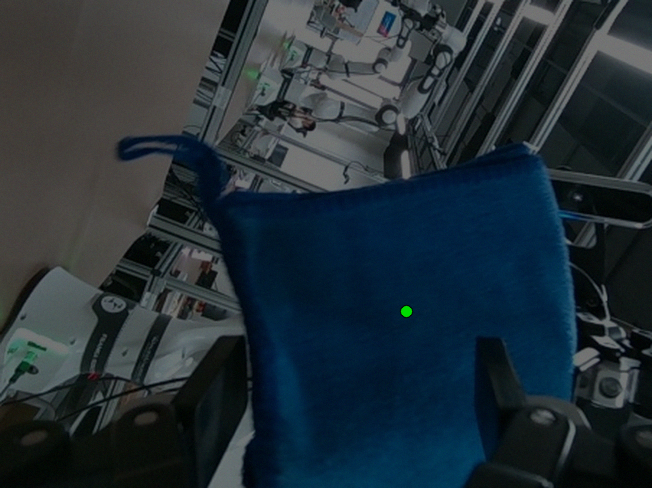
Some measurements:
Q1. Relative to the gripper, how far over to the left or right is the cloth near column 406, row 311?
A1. 13 millimetres to the right.

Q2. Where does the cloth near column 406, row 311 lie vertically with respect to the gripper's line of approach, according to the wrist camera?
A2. Estimate: 21 millimetres up.

